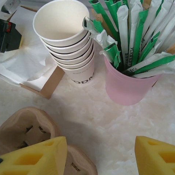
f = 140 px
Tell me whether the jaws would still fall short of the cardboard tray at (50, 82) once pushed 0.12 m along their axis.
Yes
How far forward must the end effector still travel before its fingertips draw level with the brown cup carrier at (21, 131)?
Approximately 0.169 m
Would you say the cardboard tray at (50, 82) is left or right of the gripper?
Left
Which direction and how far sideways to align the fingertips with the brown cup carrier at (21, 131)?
Left 0.169 m
